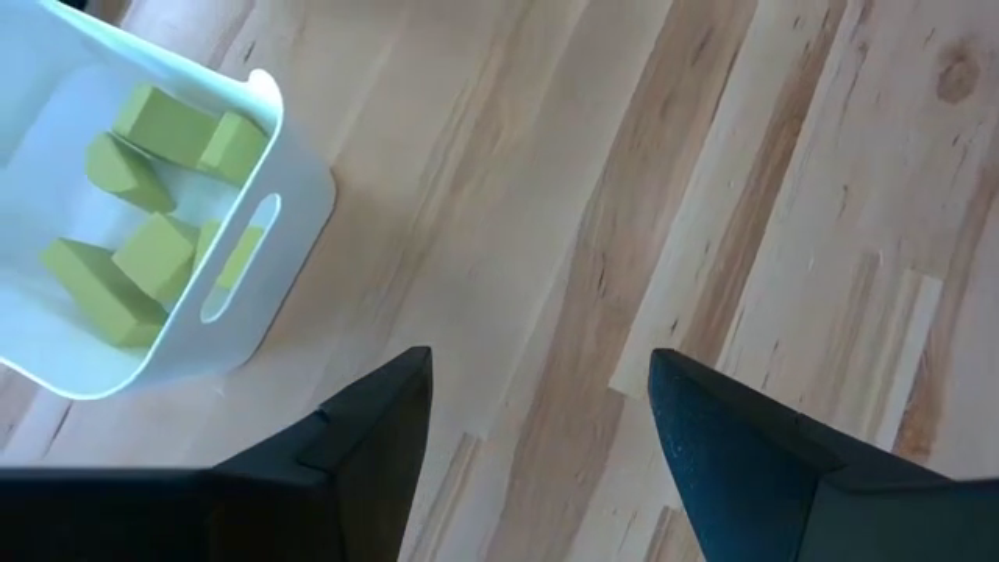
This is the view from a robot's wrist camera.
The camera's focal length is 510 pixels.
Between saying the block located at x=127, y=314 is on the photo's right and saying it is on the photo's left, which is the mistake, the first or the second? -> The first
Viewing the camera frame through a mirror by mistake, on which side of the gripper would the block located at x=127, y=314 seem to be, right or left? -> Right
